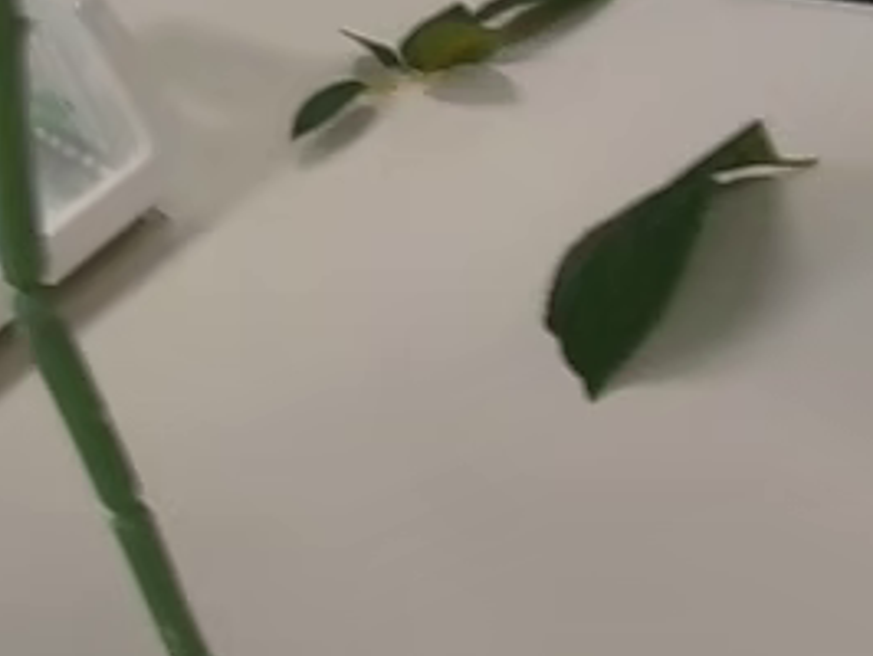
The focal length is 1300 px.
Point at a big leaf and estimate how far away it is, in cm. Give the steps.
Pixel: (618, 287)
Opposite edges: (561, 348), (763, 127)
Apparent size = √((763 - 561)² + (348 - 127)²) = 299 px
Actual size ≈ 9.2 cm
Distance from the camera = focal length · actual size / apparent size = 1300 · 9.2 / 299 = 40.0 cm
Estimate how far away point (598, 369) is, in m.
0.41
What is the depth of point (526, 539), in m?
0.37
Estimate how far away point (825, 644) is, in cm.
30.5
